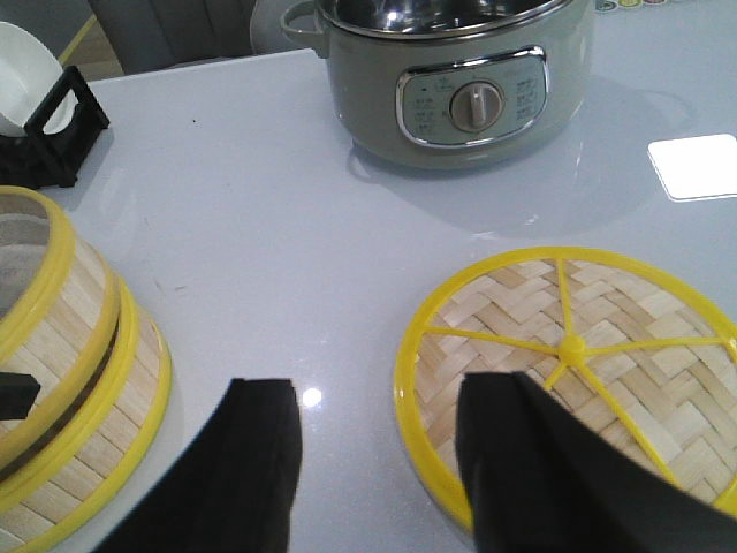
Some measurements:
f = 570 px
Q1. How far into the scene is the spot at (541, 403), counting from the camera?
A1. 4 inches

Q2. Tell me the distance from the camera to the spot at (283, 172).
A2. 23 inches

Q3. Is it the spot at (532, 168) or the spot at (484, 43) that's closer to the camera?
A3. the spot at (484, 43)

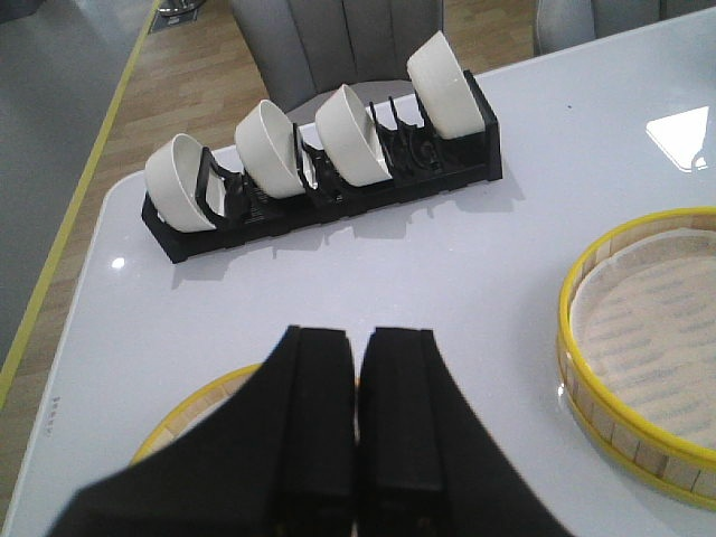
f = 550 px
Q4. How far into the scene is the spot at (478, 39), counting from the camera?
A4. 103 inches

Q5. Tell me the distance from the camera to the spot at (388, 126).
A5. 29 inches

Q6. Is it the spot at (432, 342) or the spot at (634, 518) that's closer to the camera?
A6. the spot at (432, 342)

